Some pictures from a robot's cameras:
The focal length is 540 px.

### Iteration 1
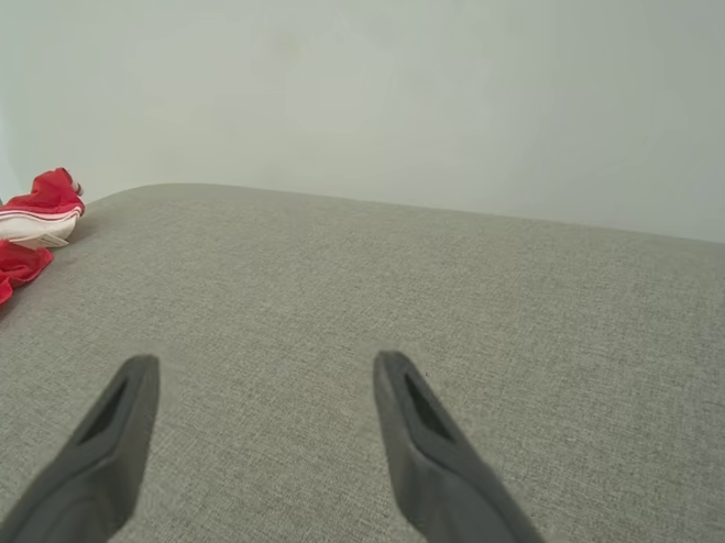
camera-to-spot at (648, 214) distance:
50.6 cm
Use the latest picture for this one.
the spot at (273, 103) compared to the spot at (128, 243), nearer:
the spot at (128, 243)
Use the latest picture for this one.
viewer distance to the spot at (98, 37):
71.7 cm

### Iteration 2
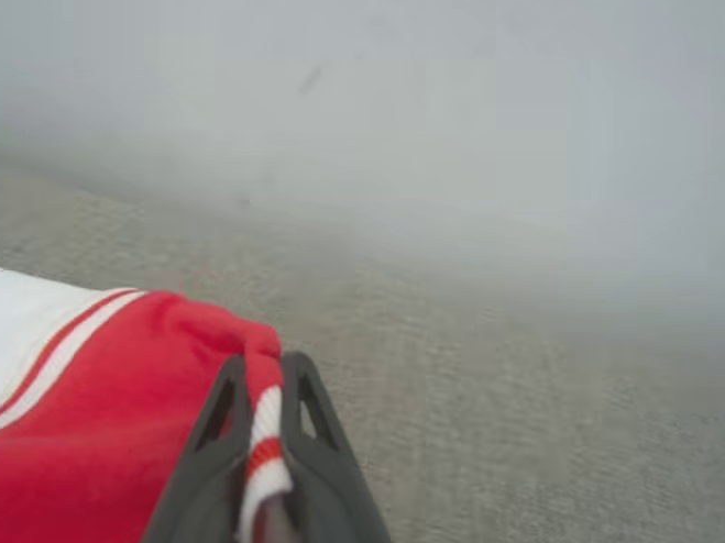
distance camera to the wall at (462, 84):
24.8 cm
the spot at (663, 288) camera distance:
32.0 cm
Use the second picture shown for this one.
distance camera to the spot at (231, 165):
27.8 cm
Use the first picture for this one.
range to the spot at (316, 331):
26.9 cm
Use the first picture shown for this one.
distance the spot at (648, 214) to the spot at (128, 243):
43.8 cm
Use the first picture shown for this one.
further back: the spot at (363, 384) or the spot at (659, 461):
the spot at (363, 384)
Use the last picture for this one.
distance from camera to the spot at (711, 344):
34.9 cm
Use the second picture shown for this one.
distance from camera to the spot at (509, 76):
24.5 cm
